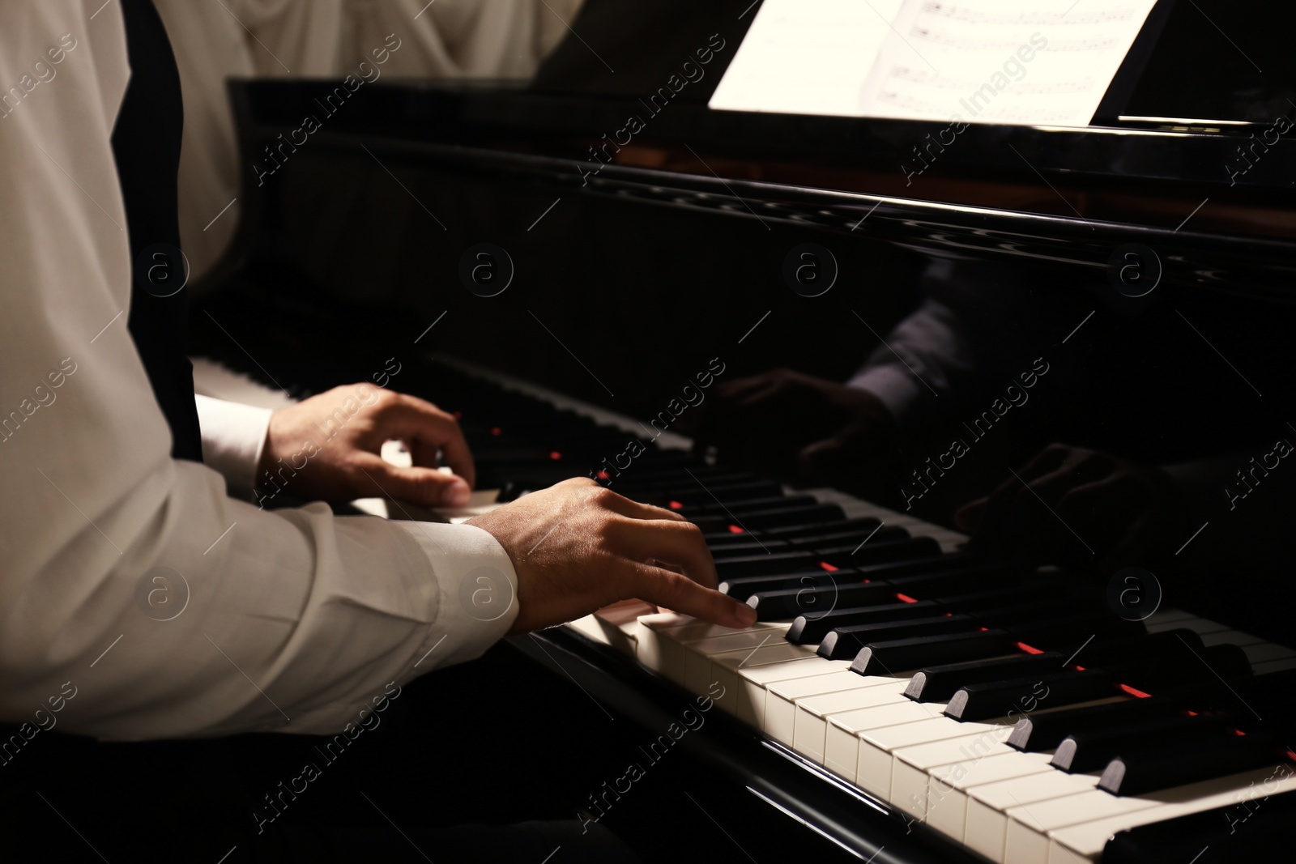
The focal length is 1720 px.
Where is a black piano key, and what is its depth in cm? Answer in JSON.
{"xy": [1075, 684], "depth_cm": 50.5}
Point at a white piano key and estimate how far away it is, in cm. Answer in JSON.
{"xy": [911, 736], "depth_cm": 48.2}
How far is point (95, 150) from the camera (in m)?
0.494
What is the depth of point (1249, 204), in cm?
48.5
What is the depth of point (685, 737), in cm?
54.1
